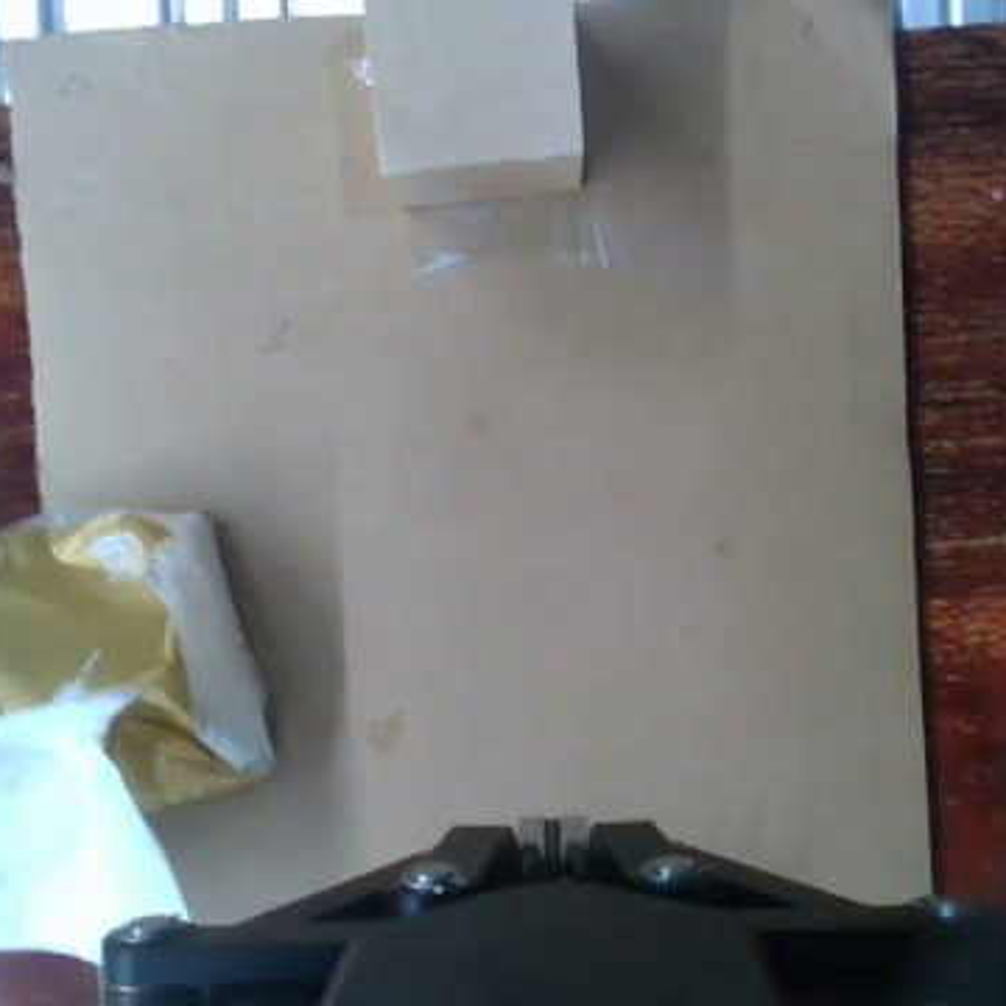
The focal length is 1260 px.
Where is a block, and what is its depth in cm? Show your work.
Position in the image: (470, 57)
Edge pixels: (374, 105), (580, 90)
Span in pixels = √((580 − 374)² + (105 − 90)²) = 207 px
Actual span ≈ 5.9 cm
Depth = focal length × actual span ÷ span in pixels = 1260 × 5.9 ÷ 207 = 35.9 cm
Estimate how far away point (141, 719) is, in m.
0.394
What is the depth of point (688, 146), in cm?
42.0
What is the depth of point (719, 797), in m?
0.438
